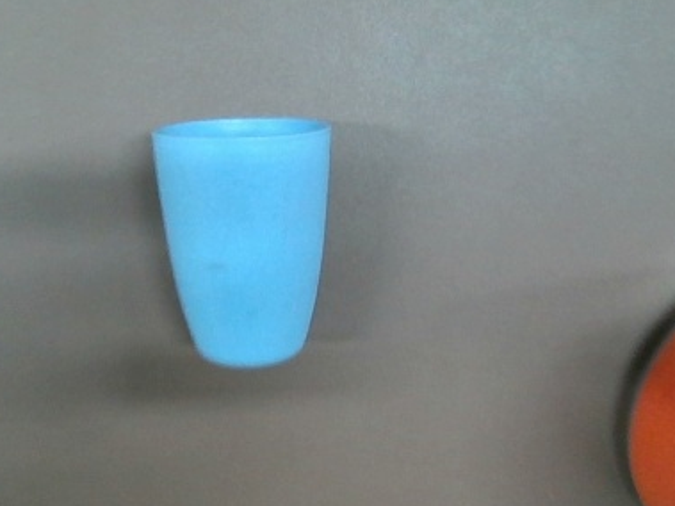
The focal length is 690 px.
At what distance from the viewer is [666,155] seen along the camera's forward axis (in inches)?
13.62

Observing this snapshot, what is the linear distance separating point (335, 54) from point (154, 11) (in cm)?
8.6

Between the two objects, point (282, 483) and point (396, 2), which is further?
point (282, 483)

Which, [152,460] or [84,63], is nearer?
[84,63]

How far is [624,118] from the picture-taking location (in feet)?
1.120

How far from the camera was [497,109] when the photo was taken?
338 mm

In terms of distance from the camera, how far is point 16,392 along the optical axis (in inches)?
13.88

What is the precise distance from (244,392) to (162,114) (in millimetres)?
146

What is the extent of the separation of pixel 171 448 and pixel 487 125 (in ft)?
0.762

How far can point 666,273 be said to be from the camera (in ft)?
1.173

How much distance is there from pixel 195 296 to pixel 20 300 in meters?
0.113

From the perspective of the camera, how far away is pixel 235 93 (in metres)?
0.330

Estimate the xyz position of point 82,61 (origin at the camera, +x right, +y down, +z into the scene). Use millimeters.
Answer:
(-120, -89, 324)

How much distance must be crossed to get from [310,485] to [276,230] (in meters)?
0.165

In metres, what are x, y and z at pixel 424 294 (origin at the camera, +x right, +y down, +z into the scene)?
(0.044, 0.022, 0.353)

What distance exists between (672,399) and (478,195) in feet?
0.437

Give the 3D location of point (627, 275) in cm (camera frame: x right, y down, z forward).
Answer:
(14.6, 1.2, 35.7)

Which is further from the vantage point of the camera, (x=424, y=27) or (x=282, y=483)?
(x=282, y=483)

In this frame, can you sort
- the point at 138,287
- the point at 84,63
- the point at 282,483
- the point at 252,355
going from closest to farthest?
the point at 252,355
the point at 84,63
the point at 138,287
the point at 282,483

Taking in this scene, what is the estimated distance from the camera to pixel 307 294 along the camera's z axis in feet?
1.001

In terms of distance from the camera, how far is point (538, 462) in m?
0.375

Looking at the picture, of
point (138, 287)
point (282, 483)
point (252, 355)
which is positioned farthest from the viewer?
point (282, 483)

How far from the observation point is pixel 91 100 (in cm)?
32.7
